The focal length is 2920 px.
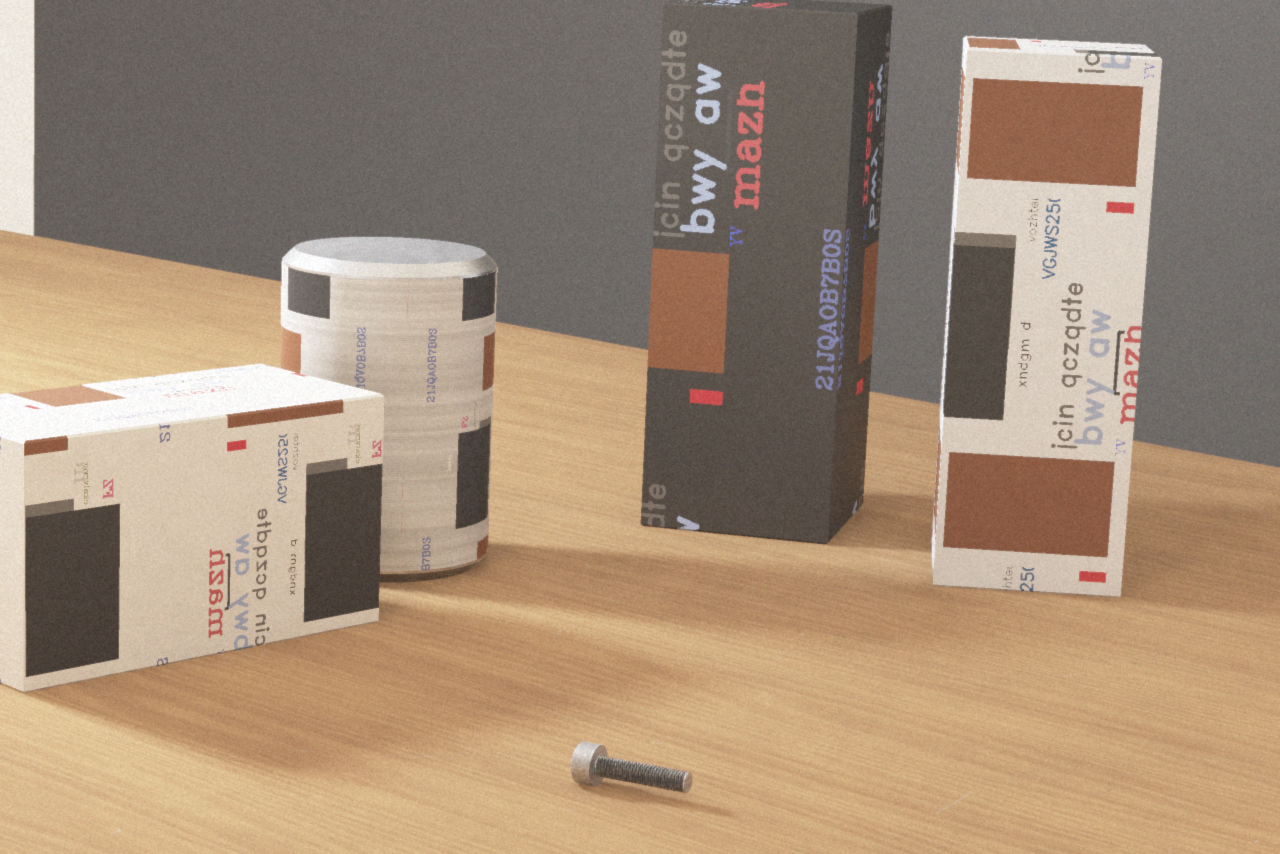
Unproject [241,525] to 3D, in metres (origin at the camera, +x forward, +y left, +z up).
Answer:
(0.899, 0.123, -0.030)

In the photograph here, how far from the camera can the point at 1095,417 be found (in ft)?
3.30

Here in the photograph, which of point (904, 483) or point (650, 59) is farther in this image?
point (650, 59)

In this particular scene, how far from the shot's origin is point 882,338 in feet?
5.55

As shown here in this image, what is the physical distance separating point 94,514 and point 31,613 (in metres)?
0.03

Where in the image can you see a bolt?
(602, 766)

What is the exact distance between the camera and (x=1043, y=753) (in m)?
0.84

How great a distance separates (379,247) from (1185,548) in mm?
327

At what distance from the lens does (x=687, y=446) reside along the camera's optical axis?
3.560 feet

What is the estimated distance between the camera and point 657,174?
1.07m

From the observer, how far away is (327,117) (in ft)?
6.46

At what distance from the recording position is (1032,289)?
100.1 cm

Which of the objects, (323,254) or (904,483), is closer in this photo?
(323,254)

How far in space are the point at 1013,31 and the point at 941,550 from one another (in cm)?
65.1

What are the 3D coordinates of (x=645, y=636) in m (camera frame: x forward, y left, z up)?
(0.943, -0.002, -0.068)

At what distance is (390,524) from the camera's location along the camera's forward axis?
989 millimetres

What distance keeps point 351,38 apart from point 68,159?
0.32 meters

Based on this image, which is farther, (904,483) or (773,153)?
(904,483)
